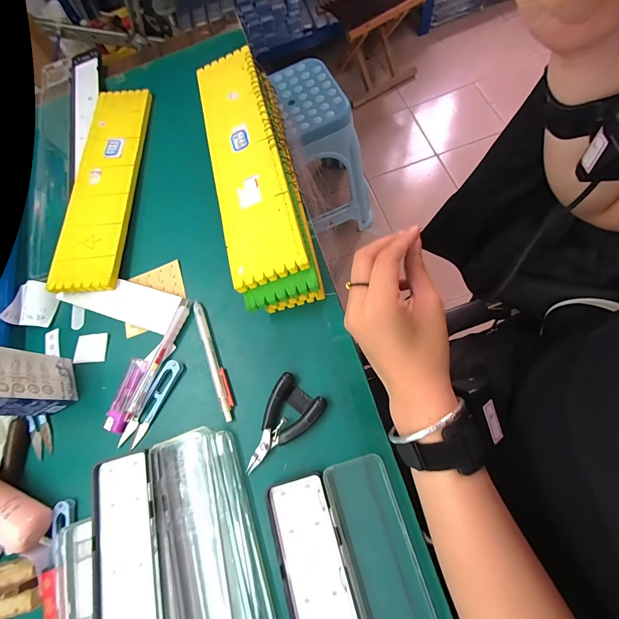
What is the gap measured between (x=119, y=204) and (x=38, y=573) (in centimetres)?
40.9

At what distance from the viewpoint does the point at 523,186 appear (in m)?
0.406

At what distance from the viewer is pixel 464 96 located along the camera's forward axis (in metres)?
1.436

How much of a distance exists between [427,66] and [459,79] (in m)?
0.174

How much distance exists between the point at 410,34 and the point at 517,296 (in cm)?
184.0

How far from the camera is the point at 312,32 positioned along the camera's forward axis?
147.9cm

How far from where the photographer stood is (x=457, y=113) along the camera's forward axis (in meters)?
1.394

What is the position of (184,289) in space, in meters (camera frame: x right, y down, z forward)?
(-0.154, -0.024, 0.375)

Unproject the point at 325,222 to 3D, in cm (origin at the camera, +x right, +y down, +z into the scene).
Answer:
(5.8, -31.6, 111.7)

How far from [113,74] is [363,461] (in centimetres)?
72.6

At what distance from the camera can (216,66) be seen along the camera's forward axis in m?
0.426

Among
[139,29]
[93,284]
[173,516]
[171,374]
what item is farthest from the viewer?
[139,29]

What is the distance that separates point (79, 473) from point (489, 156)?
61.4cm

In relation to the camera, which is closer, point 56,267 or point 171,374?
point 171,374

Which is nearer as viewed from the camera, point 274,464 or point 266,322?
point 274,464

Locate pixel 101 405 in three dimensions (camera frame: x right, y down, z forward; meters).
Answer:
(-0.237, 0.110, 0.349)

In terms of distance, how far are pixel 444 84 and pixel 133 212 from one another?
1.677 metres

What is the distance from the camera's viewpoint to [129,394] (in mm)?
334

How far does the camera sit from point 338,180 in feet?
4.238

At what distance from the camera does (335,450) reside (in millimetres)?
288

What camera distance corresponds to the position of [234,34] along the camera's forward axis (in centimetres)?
51.9

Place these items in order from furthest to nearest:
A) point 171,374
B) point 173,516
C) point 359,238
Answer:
1. point 359,238
2. point 171,374
3. point 173,516
